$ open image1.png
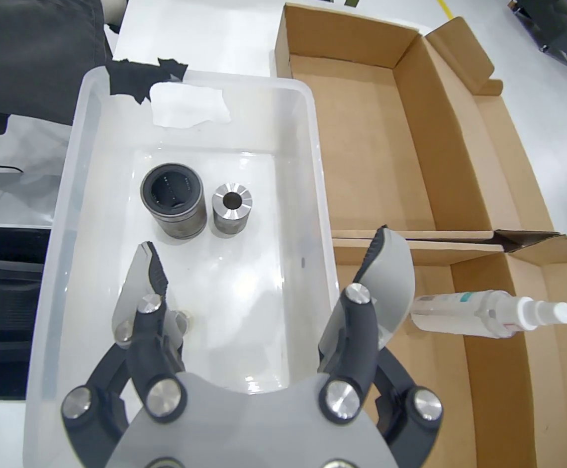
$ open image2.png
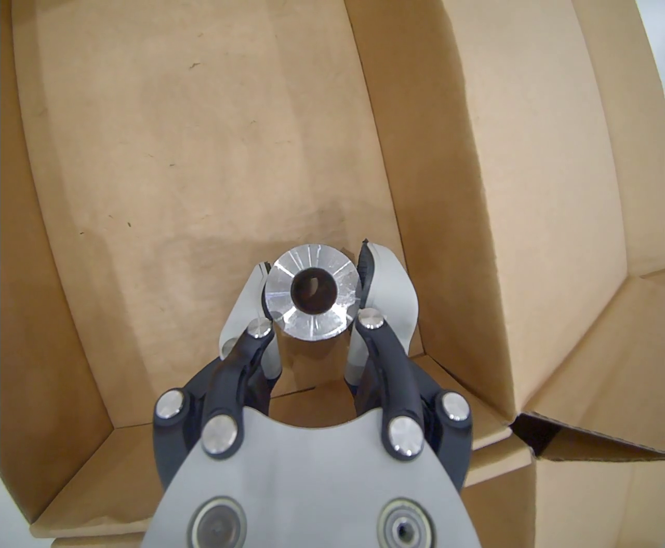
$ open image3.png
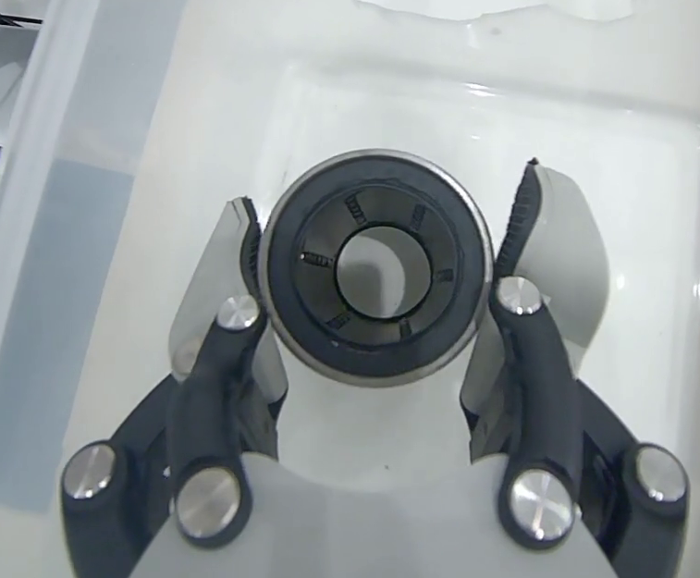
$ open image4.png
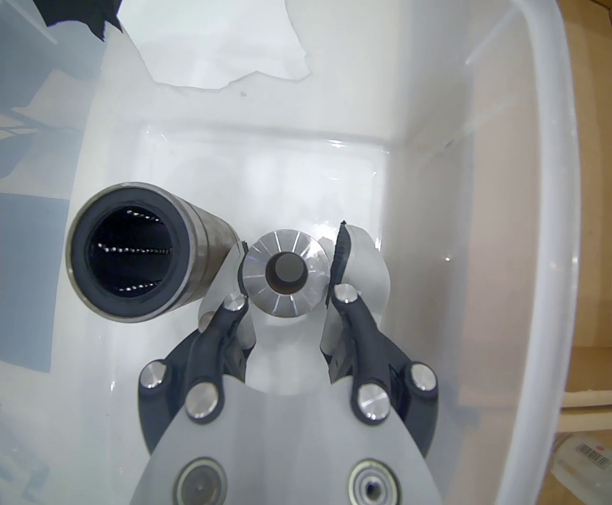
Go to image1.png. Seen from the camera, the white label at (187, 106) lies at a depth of 23 cm.
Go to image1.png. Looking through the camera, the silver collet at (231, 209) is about 24 cm away.
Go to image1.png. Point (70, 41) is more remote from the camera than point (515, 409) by 10 cm.
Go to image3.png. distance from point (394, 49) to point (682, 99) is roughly 11 cm
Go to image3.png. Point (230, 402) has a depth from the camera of 8 cm.
